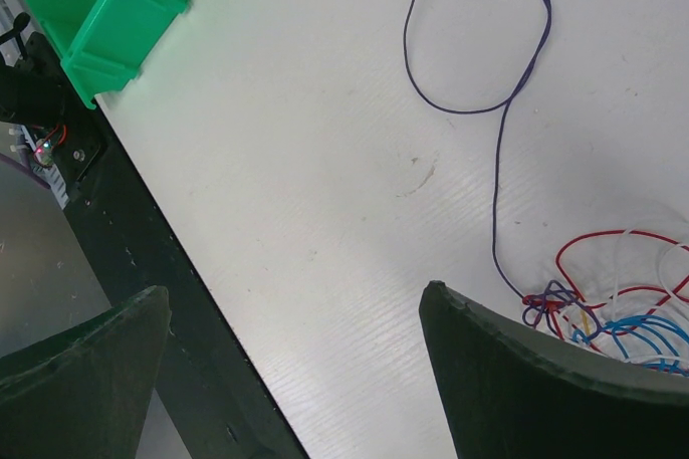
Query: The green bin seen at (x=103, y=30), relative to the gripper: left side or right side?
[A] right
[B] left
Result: B
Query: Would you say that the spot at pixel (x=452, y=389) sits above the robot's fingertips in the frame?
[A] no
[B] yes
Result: A
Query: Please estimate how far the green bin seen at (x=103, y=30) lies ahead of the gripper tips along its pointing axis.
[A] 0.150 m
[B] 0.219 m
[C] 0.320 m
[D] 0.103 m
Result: C
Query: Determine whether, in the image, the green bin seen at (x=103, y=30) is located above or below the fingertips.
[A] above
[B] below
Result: A
